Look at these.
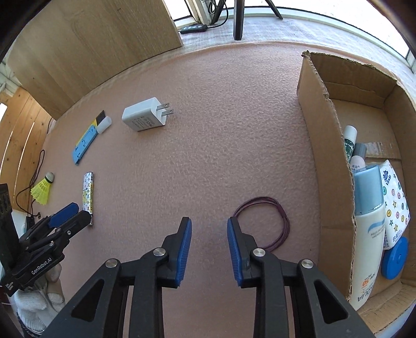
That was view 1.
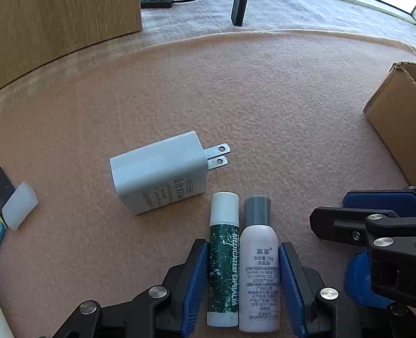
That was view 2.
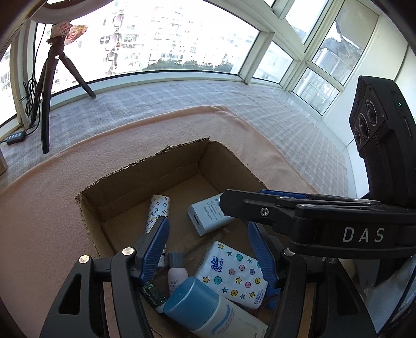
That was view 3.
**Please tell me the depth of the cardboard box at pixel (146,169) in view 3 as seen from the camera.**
6.0 inches

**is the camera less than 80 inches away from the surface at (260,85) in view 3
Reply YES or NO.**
YES

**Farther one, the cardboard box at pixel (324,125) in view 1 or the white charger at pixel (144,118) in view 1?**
the white charger

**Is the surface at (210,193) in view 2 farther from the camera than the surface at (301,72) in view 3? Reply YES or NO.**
NO

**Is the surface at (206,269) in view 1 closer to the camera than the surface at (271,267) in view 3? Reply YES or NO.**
NO

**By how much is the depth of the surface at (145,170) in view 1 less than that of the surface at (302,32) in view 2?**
3.0 inches

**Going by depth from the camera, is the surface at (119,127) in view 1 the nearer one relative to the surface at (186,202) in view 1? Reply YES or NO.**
NO

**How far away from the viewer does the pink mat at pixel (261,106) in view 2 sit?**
7.1 inches

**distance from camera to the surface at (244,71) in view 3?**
26.6 inches

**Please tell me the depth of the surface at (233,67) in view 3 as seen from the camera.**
25.2 inches

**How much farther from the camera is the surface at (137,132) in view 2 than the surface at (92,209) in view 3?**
1.5 inches

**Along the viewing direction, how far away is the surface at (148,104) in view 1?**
6.2 inches

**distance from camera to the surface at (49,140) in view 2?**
6.2 inches

